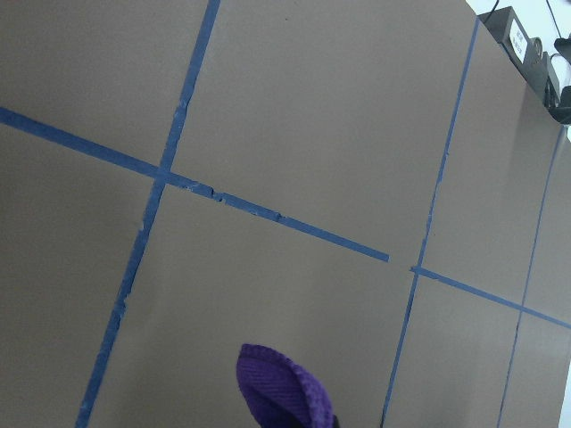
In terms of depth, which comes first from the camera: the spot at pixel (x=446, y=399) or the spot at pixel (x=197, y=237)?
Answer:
spot at pixel (x=197, y=237)
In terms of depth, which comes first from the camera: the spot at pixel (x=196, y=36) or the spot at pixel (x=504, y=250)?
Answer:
spot at pixel (x=196, y=36)
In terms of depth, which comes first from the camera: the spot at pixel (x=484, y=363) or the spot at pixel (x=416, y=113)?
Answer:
spot at pixel (x=416, y=113)
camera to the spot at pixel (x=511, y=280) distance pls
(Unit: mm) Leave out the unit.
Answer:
793
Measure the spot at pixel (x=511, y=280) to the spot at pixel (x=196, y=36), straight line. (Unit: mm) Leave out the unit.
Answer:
729
